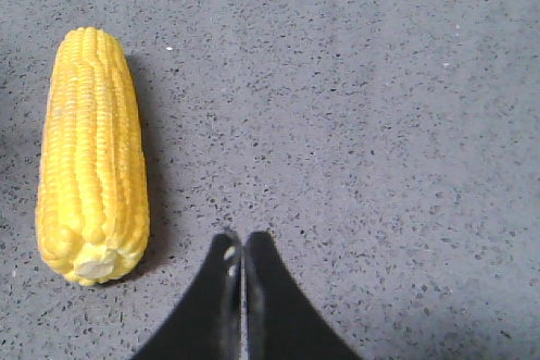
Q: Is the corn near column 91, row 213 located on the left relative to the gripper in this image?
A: yes
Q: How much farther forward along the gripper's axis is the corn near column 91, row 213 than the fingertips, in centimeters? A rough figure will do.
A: about 10 centimeters
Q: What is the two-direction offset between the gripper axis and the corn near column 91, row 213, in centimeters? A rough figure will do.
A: 6 centimeters left, 4 centimeters down
